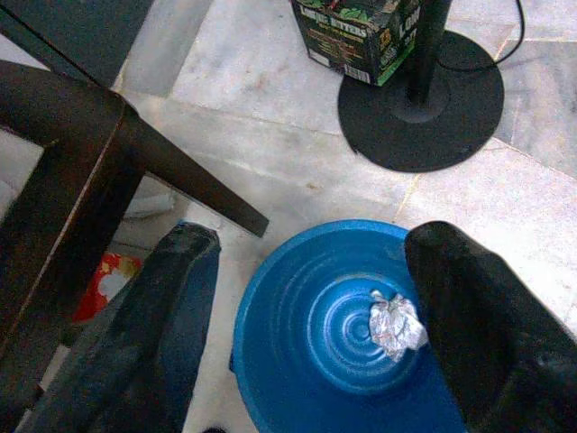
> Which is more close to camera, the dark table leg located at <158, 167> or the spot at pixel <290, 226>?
the dark table leg located at <158, 167>
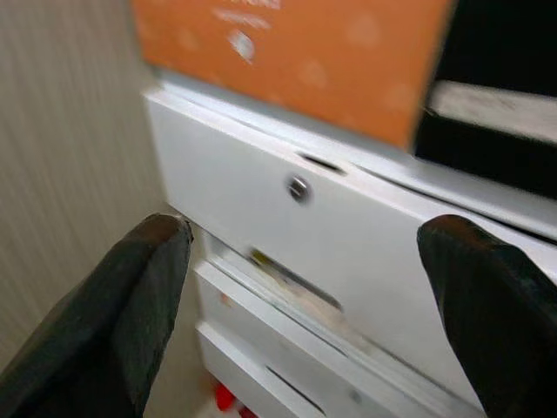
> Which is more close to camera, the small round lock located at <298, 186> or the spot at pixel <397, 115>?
the spot at pixel <397, 115>
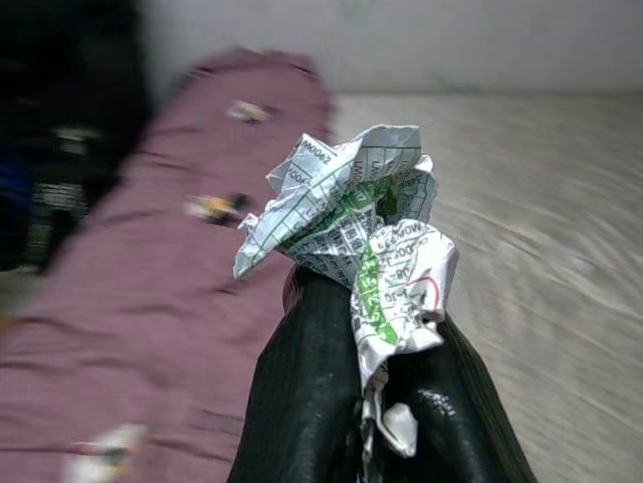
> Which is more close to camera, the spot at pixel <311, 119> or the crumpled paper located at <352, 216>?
the crumpled paper located at <352, 216>
